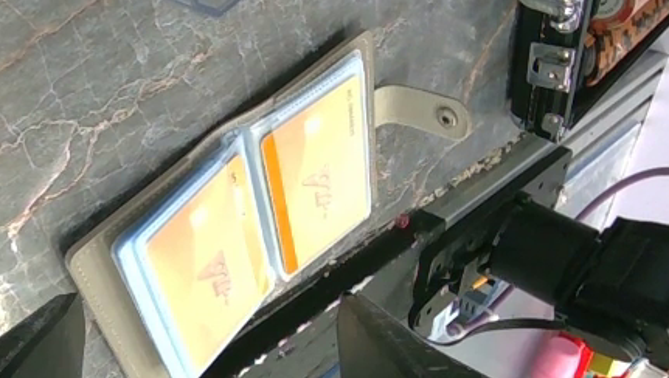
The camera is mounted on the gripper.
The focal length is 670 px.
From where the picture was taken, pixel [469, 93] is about 16.2 inches away.
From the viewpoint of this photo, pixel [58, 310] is 4.7 inches away.
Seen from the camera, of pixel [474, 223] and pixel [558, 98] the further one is pixel [474, 223].
